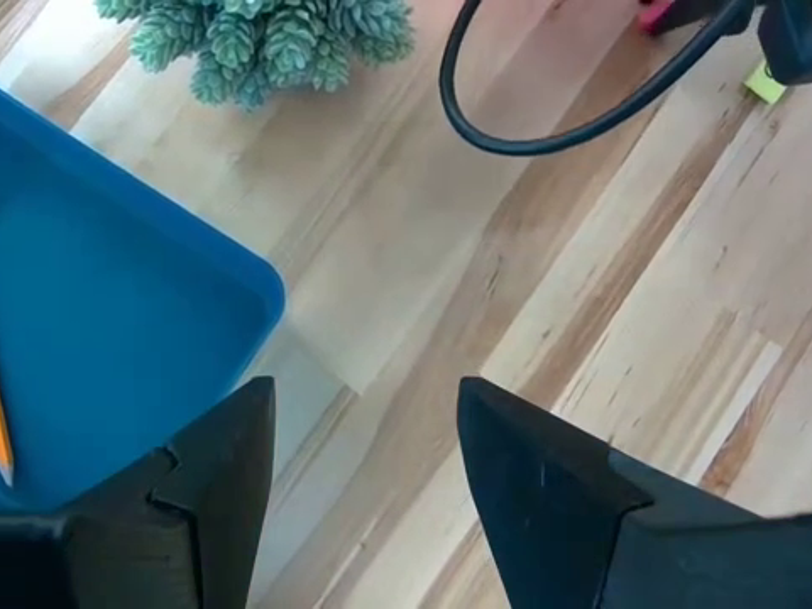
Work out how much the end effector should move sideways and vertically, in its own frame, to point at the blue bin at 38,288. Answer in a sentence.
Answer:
Move the gripper 16.9 centimetres left and 3.6 centimetres down.
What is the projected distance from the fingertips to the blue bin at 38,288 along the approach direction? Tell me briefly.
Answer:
Still 18.8 centimetres.
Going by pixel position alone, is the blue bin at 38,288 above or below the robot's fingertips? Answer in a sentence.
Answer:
In the 2D image, the blue bin at 38,288 is above the robot's fingertips.
